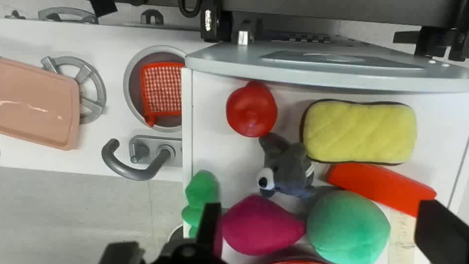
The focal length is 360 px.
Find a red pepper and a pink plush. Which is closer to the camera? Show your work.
Red pepper: pixel (252, 109), depth ≈ 26.5 cm
Pink plush: pixel (261, 225), depth ≈ 31.0 cm
Comparison: 26.5 < 31.0
Closer: red pepper
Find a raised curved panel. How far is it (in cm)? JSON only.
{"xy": [344, 73], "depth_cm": 26.2}
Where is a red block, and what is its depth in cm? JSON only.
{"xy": [379, 186], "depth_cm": 31.5}
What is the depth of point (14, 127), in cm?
72.1
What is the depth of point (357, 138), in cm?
26.5
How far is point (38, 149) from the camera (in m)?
0.757
